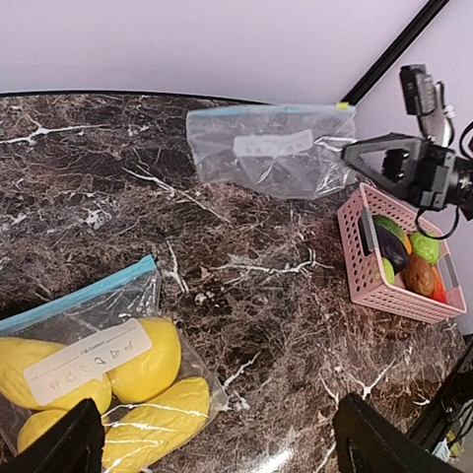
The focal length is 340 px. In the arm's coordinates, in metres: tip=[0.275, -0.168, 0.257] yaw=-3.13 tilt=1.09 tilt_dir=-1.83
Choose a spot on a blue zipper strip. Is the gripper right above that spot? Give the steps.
Blue zipper strip: at (22, 320)
Where the gripper would land: (103, 430)
Gap right in the picture ≈ -0.092 m
Gap up in the picture ≈ 0.087 m
Picture right, in the arm's axes = (cos(yaw), sin(yaw)) = (cos(-3.13), sin(-3.13)) = (-1.000, -0.012)
Picture up, in the arm's axes = (-sin(yaw), cos(yaw)) = (0.012, -1.000)
Move = gap right × picture right + gap up × picture up = -0.092 × (-1.000, -0.012) + 0.087 × (0.012, -1.000) = (0.093, -0.086) m
Target = tip + move = (0.275, -0.168) + (0.093, -0.086) = (0.368, -0.254) m
Length of the move = √(0.093² + (-0.086)²) = 0.127 m
Lined up (within 0.02 m)? 0.127 ≥ 0.02, so no
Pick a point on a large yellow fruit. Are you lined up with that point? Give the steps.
Large yellow fruit: at (165, 423)
Where the gripper would land: (103, 430)
Gap right in the picture ≈ 0.043 m
Gap up in the picture ≈ 0.010 m
Picture right, in the arm's axes = (cos(yaw), sin(yaw)) = (cos(-3.13), sin(-3.13)) = (-1.000, -0.012)
Picture up, in the arm's axes = (-sin(yaw), cos(yaw)) = (0.012, -1.000)
Move = gap right × picture right + gap up × picture up = 0.043 × (-1.000, -0.012) + 0.010 × (0.012, -1.000) = (-0.043, -0.011) m
Target = tip + move = (0.275, -0.168) + (-0.043, -0.011) = (0.232, -0.179) m
Length of the move = √((-0.043)² + (-0.011)²) = 0.044 m
Lined up (within 0.02 m)? 0.044 ≥ 0.02, so no
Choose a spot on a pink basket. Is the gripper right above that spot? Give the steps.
Pink basket: at (371, 290)
Where the gripper would land: (103, 430)
Gap right in the picture ≈ 0.355 m
Gap up in the picture ≈ 0.195 m
Picture right, in the arm's axes = (cos(yaw), sin(yaw)) = (cos(-3.13), sin(-3.13)) = (-1.000, -0.012)
Picture up, in the arm's axes = (-sin(yaw), cos(yaw)) = (0.012, -1.000)
Move = gap right × picture right + gap up × picture up = 0.355 × (-1.000, -0.012) + 0.195 × (0.012, -1.000) = (-0.353, -0.199) m
Target = tip + move = (0.275, -0.168) + (-0.353, -0.199) = (-0.078, -0.367) m
Length of the move = √((-0.353)² + (-0.199)²) = 0.405 m
Lined up (within 0.02 m)? 0.405 ≥ 0.02, so no
